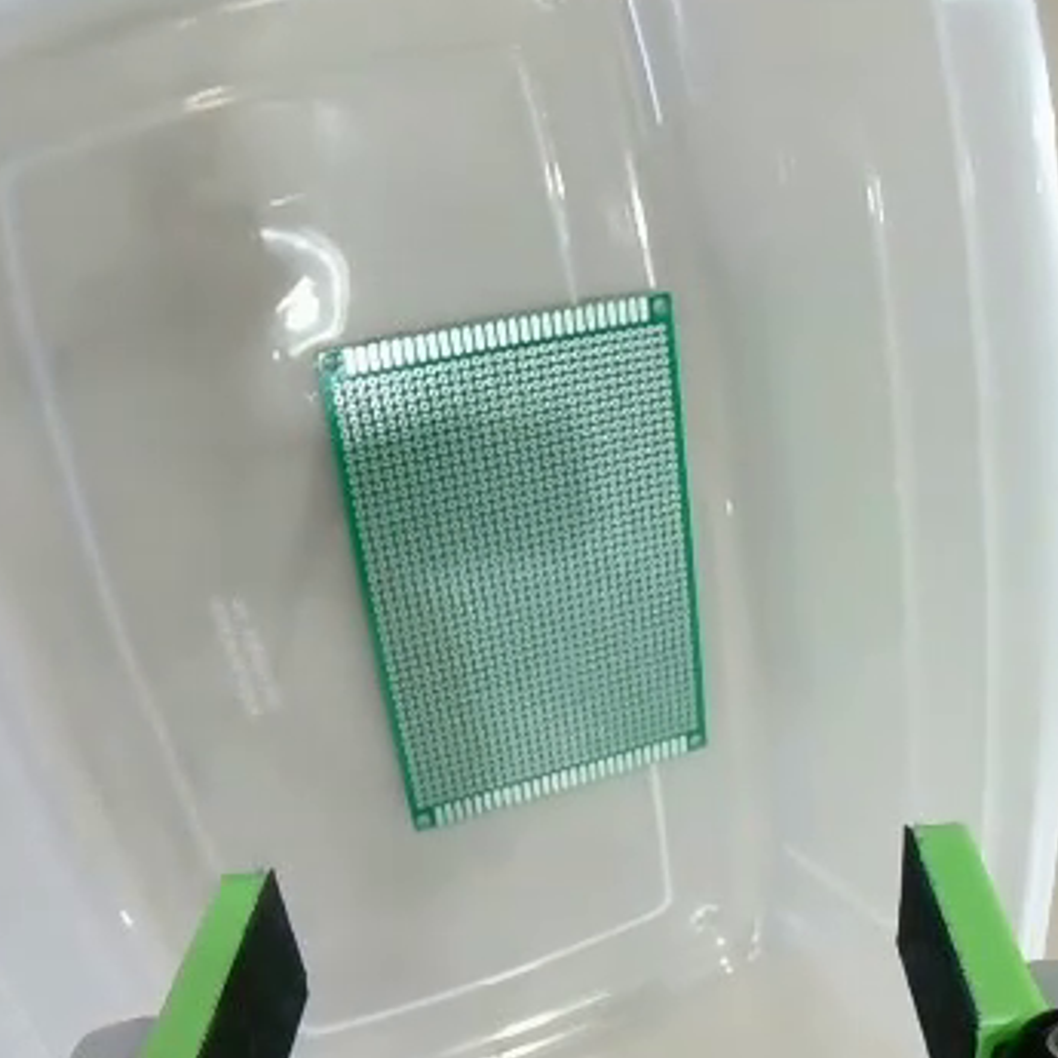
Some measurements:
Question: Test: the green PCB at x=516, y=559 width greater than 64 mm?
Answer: yep

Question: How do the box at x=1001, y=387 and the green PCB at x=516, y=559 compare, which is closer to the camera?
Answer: box

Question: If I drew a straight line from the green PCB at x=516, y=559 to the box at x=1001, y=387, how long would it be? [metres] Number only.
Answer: 0.123

